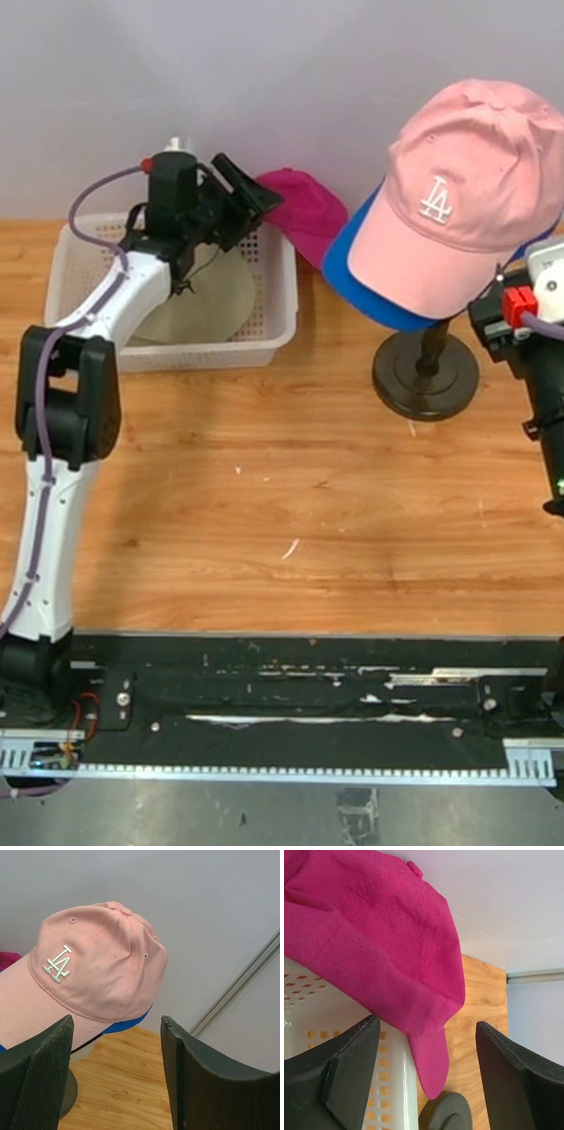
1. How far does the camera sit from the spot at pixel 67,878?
601 mm
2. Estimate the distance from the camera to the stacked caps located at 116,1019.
318 mm
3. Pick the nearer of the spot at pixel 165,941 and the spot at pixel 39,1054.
the spot at pixel 39,1054
